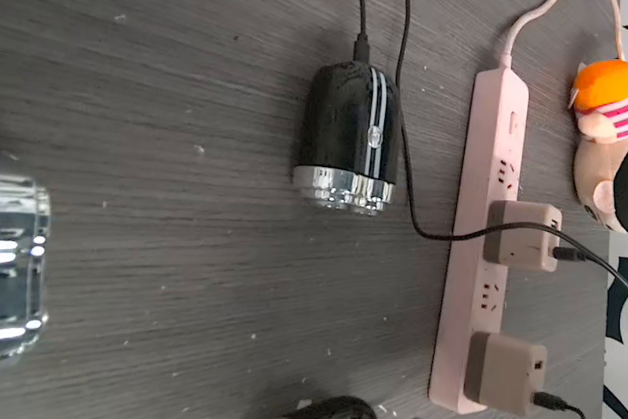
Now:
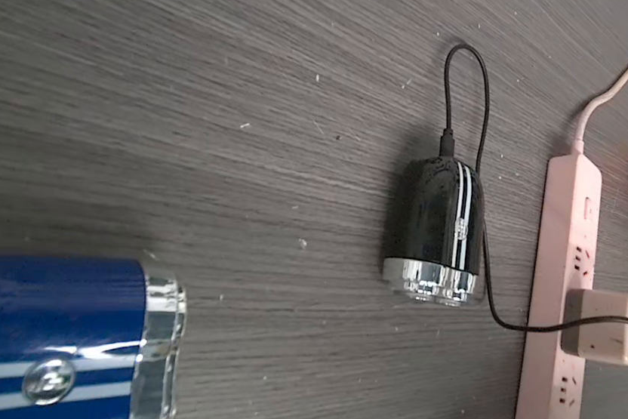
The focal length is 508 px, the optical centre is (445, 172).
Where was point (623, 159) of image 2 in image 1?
[554, 78]
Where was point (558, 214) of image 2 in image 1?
[483, 128]
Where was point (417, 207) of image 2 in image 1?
[326, 114]
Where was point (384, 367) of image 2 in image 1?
[299, 277]
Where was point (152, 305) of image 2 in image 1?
[4, 205]
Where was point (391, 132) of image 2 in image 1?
[299, 35]
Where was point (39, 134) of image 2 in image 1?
out of view
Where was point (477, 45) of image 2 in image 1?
out of view
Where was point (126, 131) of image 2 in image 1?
out of view
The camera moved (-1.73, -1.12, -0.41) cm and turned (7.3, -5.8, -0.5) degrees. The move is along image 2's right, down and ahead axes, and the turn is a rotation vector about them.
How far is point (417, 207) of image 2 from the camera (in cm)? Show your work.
Match in image 1: (326, 114)
Lens distortion: small
Without the rotation = (326, 114) rotated by (-7.3, 5.8, 0.5) degrees = (380, 179)
Shift in x = 380 - 417 = -37 px
Pixels from centre = 380 - 445 = -65 px
Depth = (focal length × move right - pixels from centre × move ahead) / shift = (508 × (-1.73) - (-65) × (-0.41)) / (-37) = (-878.84 - 26.65) / (-37) = -905.49 / (-37) = 24.5 cm
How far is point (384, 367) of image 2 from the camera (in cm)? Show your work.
Match in image 1: (299, 277)
Lens distortion: small, but non-square pixels can throw off triangulation
Depth by eye ≈ 25.6 cm
